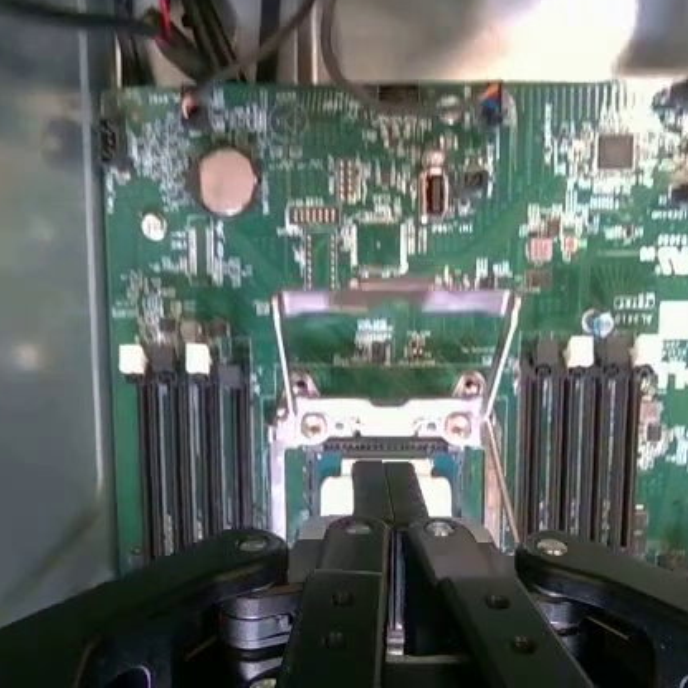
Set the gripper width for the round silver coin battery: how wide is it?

1.8 centimeters

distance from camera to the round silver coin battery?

20.2 centimeters

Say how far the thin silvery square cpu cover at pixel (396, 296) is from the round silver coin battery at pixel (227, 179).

6.4 centimeters

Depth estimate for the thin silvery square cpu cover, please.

20.8 centimeters

